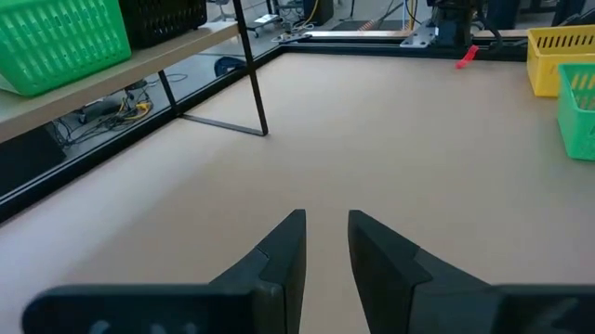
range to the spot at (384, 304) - 7.1 centimetres
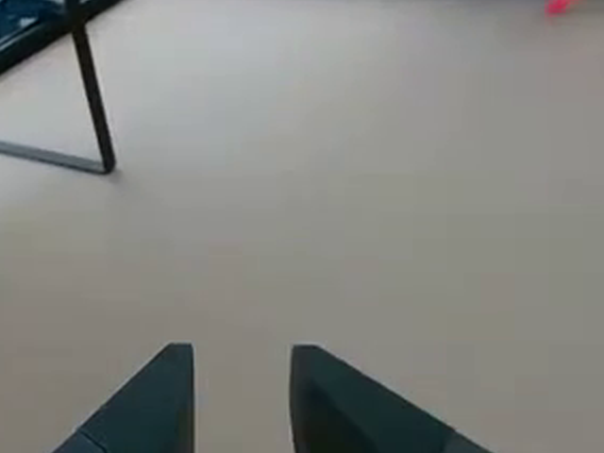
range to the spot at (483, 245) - 32.8 centimetres
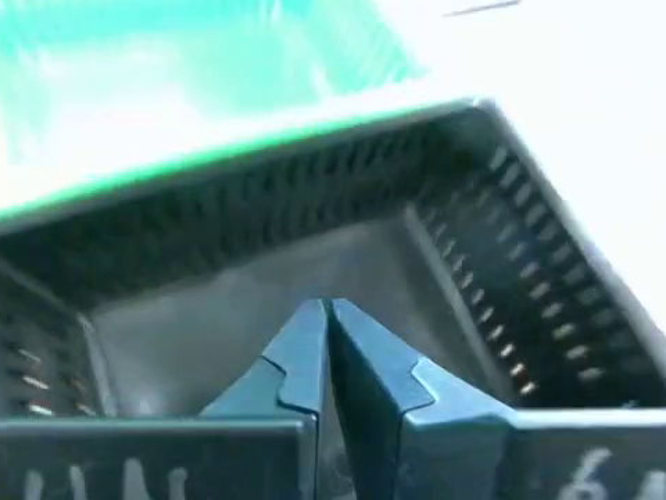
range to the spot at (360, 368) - 8.0 centimetres
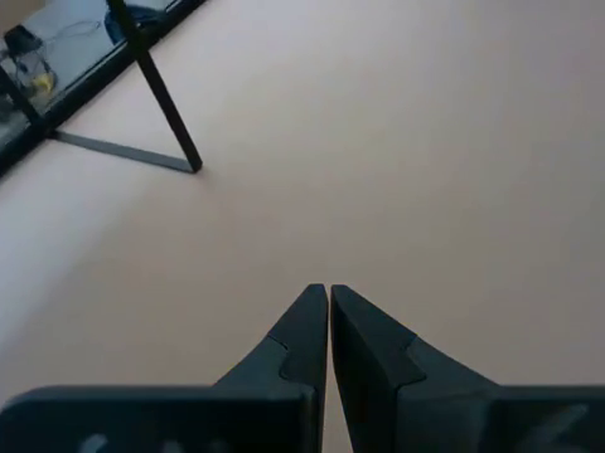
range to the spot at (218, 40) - 43.0 centimetres
